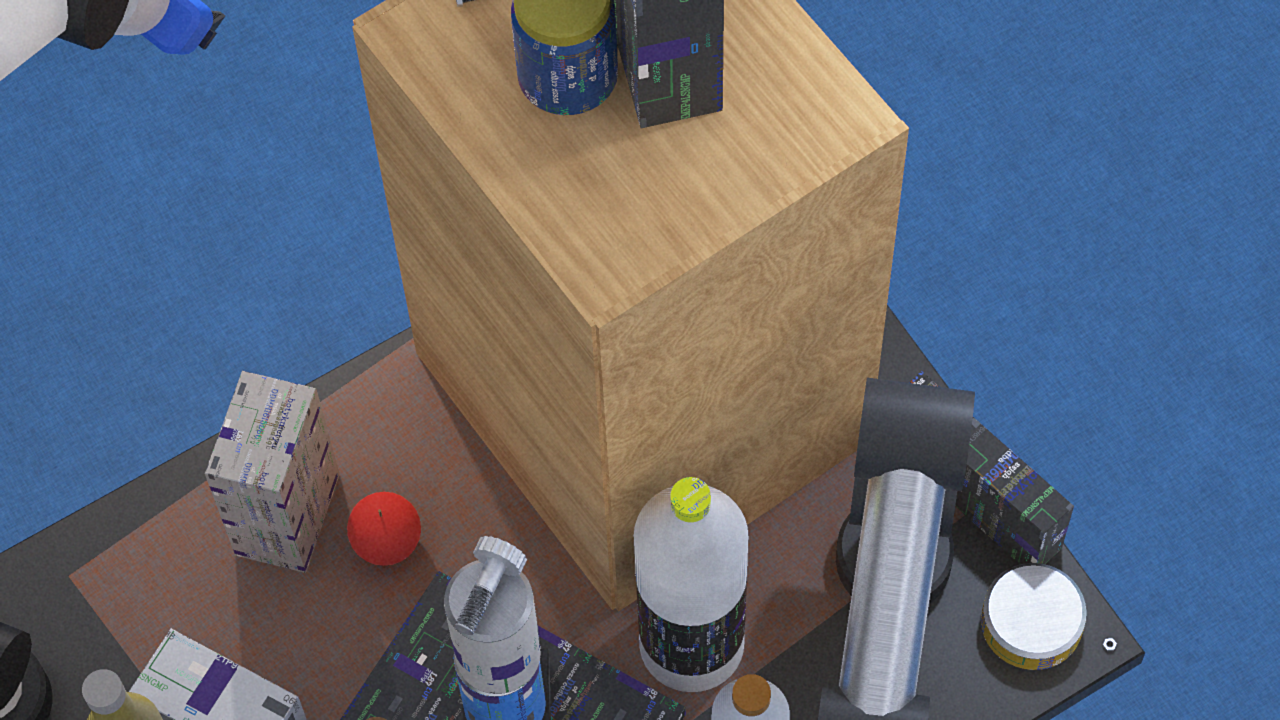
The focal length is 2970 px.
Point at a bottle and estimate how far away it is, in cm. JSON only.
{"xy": [691, 585], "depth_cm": 225.4}
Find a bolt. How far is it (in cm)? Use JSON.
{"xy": [488, 578], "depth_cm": 216.8}
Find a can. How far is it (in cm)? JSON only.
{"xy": [1033, 616], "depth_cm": 245.2}
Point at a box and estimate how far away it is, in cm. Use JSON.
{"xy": [273, 471], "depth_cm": 236.9}
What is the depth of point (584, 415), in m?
2.183
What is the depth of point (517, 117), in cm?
209.1
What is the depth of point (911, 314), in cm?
343.2
